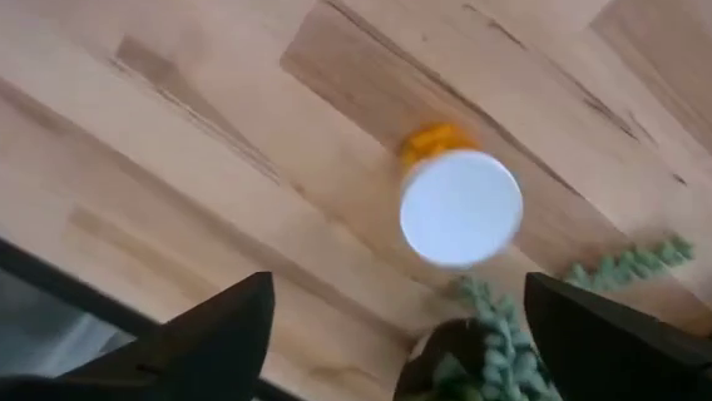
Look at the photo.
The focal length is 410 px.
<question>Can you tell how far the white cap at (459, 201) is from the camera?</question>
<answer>14.7 centimetres.</answer>
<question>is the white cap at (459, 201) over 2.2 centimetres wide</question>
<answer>Yes.</answer>
